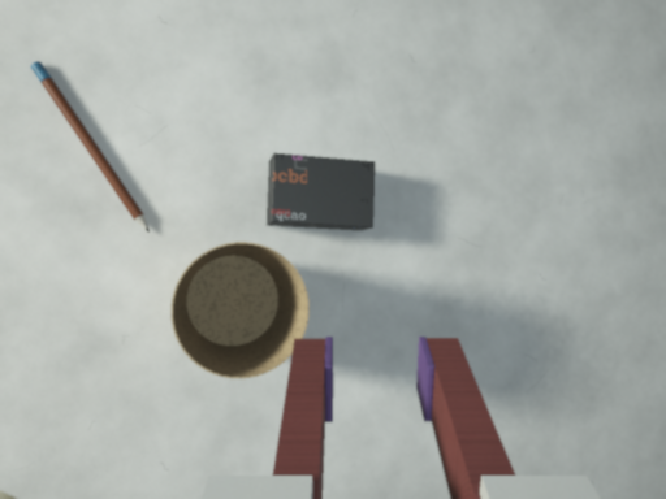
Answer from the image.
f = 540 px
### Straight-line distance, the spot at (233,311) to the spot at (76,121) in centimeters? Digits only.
18.2

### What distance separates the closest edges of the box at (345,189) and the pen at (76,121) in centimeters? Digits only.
8.9

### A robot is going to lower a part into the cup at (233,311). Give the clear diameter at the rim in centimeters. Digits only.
7.8

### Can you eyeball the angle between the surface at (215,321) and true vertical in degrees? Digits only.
90

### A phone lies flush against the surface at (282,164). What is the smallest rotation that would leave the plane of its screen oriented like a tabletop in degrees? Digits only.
0

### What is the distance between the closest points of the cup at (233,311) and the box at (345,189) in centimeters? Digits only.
2.7

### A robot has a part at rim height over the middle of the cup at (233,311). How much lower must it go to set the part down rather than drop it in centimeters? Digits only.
10.6

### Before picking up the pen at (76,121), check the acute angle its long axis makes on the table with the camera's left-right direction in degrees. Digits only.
56

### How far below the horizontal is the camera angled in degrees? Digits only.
76

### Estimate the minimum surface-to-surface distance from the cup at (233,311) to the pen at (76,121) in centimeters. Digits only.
4.6

